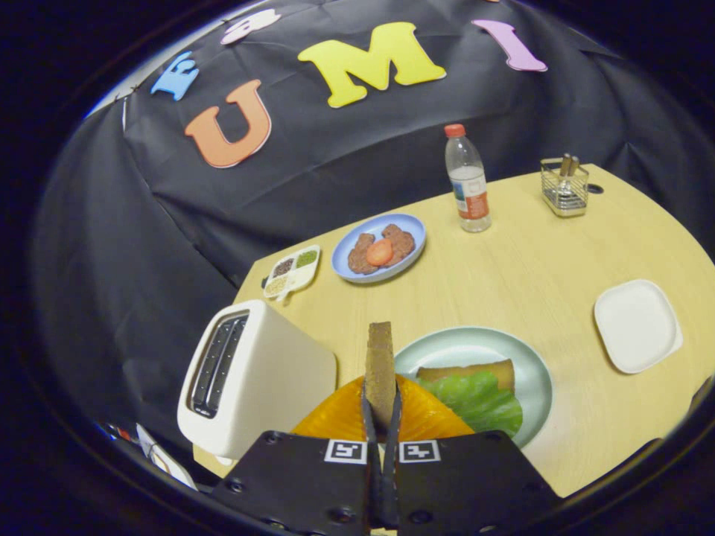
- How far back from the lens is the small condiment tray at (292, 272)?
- The distance from the camera to the small condiment tray at (292, 272) is 550 mm.
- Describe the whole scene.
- A gripper with orange fingers holds a slice of bread above a light wooden table, next to a white toaster and a pale green plate with bread and lettuce. Also on the table are a blue dish of brown patties and a tomato slice, a small divided tray, a plastic bottle, a wire basket and an empty white plate. Colourful letters hang on a black cloth behind the table.
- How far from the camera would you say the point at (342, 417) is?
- The point at (342, 417) appears at a camera distance of 89 mm.
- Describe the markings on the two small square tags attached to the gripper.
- Black-and-white blocky marker patterns
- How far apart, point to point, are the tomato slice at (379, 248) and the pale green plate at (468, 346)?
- Measured point to point, the tomato slice at (379, 248) and the pale green plate at (468, 346) are 274 mm apart.
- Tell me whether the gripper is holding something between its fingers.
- Yes, it is.
